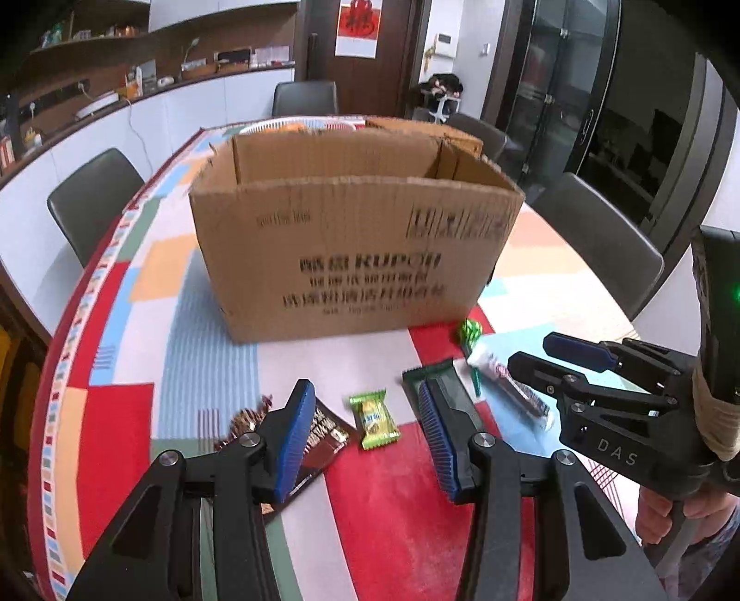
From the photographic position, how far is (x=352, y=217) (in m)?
0.164

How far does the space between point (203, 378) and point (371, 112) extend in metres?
2.541

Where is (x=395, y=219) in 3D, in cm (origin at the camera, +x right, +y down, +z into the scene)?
(1.8, -5.9, 17.1)

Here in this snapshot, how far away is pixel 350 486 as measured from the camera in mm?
177

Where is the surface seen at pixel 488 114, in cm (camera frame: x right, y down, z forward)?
(82.2, -135.5, 144.2)

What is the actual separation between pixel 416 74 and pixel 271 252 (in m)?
2.419

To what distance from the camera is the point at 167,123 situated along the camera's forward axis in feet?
3.917

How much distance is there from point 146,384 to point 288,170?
0.833 feet

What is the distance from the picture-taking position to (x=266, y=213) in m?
0.150

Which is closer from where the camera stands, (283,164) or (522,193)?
(522,193)

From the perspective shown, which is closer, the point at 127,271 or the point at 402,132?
the point at 402,132

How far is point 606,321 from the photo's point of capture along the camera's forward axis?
32.2 centimetres

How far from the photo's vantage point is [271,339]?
0.795 feet

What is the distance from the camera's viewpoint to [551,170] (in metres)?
1.212

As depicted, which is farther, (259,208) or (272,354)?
(272,354)

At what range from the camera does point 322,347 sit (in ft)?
0.827

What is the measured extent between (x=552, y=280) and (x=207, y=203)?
43.6 cm
